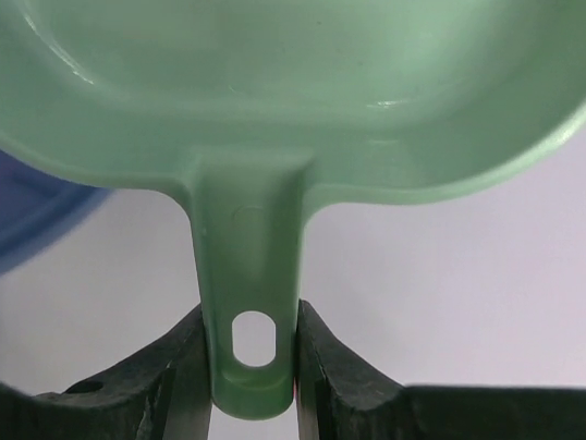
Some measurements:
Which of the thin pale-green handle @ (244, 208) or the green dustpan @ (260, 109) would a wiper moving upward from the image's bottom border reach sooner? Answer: the thin pale-green handle
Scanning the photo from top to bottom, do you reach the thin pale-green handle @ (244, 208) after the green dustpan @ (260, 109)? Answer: yes
